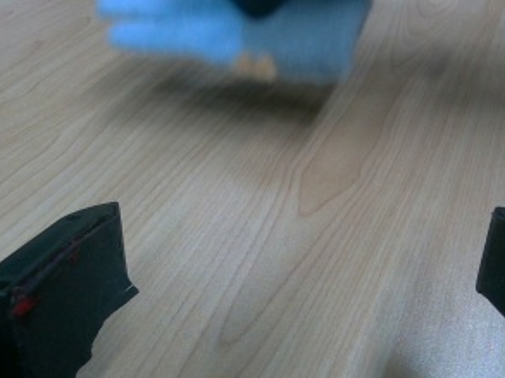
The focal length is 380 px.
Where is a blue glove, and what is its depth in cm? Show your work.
Pixel: (293, 45)
Edge pixels: (111, 41), (355, 41)
Apparent size = 355 − 111 = 244 px
True size ≈ 10.8 cm
Depth = focal length × true size ÷ apparent size = 380 × 10.8 ÷ 244 = 16.8 cm
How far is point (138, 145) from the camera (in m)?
0.18
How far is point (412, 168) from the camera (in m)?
0.17
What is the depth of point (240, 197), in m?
0.16
